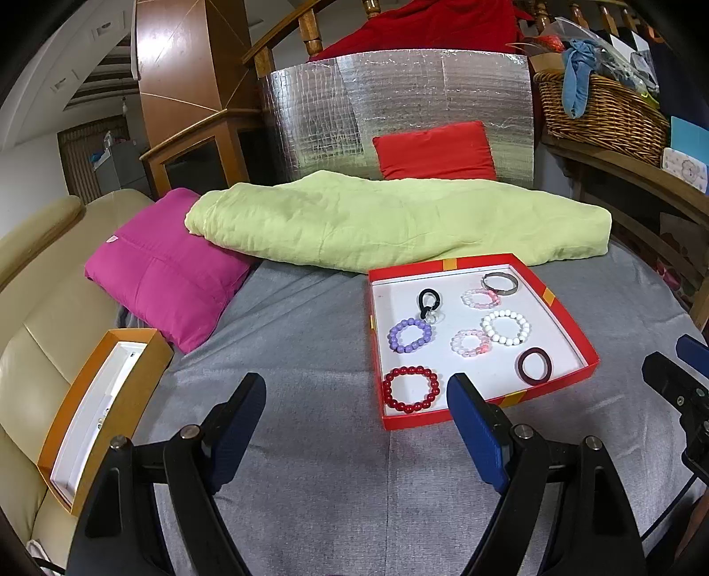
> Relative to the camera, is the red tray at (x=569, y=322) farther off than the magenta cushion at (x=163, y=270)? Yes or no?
no
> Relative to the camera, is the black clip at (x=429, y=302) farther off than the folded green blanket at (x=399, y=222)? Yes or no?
no
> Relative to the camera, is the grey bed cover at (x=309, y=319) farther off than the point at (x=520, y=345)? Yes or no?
yes
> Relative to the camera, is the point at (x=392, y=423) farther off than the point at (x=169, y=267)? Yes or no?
no
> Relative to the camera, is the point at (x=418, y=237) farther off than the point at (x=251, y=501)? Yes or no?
yes
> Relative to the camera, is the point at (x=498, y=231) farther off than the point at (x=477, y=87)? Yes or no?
no
